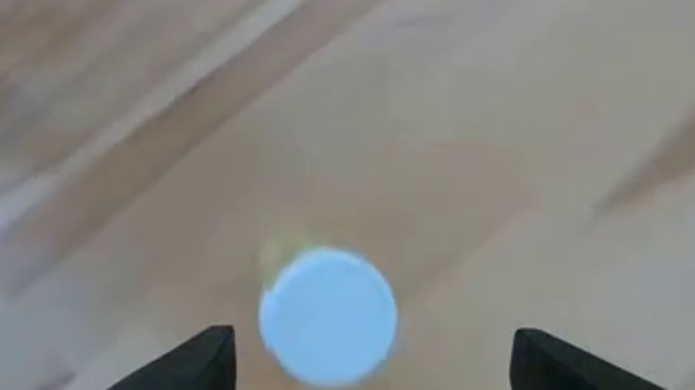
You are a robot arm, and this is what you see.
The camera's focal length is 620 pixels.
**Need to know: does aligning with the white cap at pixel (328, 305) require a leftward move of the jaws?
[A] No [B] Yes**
[B] Yes

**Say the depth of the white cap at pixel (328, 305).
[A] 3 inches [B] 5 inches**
[B] 5 inches

